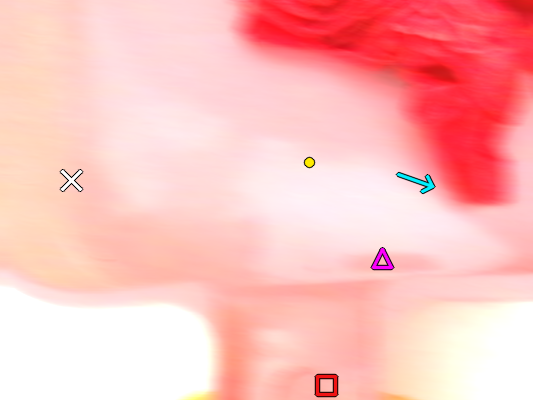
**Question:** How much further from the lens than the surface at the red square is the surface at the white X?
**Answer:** 5.2 cm

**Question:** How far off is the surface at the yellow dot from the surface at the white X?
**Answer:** 5.6 cm

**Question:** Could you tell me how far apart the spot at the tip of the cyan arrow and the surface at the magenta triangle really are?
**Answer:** 2.0 cm

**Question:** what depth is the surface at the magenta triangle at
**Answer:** 11.3 cm

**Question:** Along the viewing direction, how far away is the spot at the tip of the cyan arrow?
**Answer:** 11.4 cm

